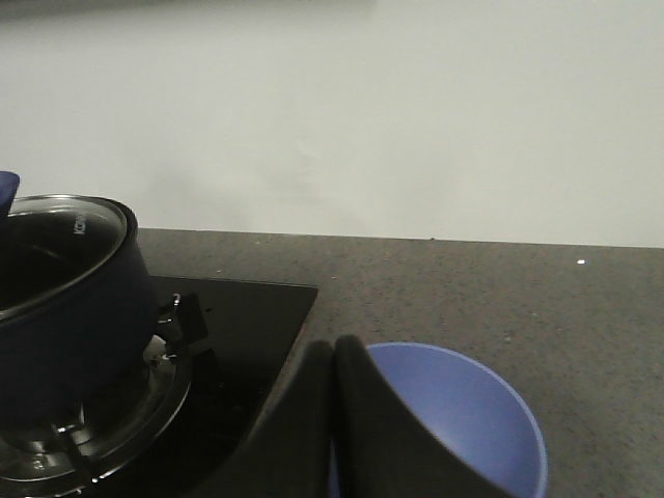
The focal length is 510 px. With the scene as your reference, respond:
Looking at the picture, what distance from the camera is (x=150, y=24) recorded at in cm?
51.1

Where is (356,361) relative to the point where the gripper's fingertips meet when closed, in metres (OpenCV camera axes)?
(0.003, -0.008, -0.018)

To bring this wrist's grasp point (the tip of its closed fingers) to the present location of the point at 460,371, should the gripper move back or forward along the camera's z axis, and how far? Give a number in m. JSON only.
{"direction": "forward", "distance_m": 0.200}

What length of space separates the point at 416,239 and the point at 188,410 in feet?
0.98

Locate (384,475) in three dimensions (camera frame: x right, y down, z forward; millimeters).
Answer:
(6, 30, 64)

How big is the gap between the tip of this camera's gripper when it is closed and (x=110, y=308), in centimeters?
25.7

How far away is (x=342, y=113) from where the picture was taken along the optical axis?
0.51m

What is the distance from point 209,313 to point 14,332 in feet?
0.72

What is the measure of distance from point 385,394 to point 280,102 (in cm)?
47.1

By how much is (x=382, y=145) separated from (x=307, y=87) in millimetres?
95

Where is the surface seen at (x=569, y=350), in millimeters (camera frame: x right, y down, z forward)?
(185, 89, 406)

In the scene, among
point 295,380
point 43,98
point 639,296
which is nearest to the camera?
point 295,380

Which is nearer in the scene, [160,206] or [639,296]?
[639,296]

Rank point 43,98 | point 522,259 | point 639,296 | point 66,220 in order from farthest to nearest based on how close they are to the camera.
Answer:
point 43,98
point 522,259
point 639,296
point 66,220

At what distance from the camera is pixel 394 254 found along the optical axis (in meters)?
0.55

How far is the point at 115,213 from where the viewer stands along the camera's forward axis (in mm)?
384

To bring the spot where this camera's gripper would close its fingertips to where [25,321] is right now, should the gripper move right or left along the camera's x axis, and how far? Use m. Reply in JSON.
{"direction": "left", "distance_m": 0.173}

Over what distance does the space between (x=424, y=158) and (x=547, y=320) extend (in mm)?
194

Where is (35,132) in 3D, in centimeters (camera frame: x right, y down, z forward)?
(-35.9, -12.7, 61.3)

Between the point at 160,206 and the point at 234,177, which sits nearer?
the point at 234,177

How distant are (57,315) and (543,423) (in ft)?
1.05

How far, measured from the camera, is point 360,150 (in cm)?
53.0

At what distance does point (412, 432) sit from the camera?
75 millimetres

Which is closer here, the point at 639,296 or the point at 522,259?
the point at 639,296

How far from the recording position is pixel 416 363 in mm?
329

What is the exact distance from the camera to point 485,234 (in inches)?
21.62

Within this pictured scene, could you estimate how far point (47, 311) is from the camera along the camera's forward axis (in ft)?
0.96
